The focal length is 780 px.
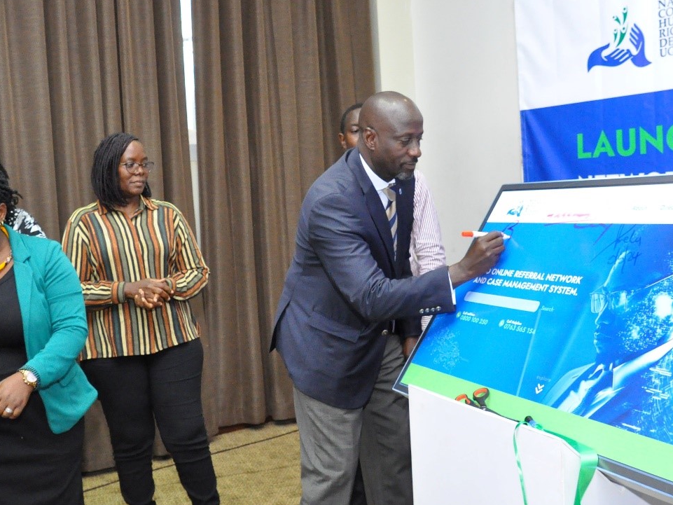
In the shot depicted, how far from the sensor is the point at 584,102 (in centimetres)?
340

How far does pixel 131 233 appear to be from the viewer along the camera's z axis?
2835 millimetres

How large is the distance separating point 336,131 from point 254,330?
128 cm

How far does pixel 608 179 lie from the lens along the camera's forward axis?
179cm

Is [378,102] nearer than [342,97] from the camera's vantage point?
Yes

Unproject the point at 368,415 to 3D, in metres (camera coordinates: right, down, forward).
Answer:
(0.10, 0.49, 2.34)

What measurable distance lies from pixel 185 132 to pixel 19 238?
2028mm

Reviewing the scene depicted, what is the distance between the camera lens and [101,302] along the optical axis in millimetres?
2721

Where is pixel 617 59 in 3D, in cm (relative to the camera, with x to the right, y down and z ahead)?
(117, -80, 324)

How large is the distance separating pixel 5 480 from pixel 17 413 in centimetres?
23

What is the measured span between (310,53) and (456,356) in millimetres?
2942

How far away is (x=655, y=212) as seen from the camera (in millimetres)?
1641

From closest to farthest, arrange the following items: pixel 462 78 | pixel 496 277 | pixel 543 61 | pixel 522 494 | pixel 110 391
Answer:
1. pixel 522 494
2. pixel 496 277
3. pixel 110 391
4. pixel 543 61
5. pixel 462 78

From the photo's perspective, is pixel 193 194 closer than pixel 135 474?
No

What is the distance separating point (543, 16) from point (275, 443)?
8.28 feet

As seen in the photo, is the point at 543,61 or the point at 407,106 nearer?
the point at 407,106

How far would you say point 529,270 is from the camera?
72.4 inches

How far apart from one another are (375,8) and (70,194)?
212 cm

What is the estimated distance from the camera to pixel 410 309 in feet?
6.36

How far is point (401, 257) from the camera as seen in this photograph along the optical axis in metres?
2.32

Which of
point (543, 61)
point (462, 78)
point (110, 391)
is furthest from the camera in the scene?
point (462, 78)

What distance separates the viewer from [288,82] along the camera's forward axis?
4386 millimetres

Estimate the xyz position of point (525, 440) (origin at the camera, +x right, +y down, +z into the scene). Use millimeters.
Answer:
(369, 368, 1536)
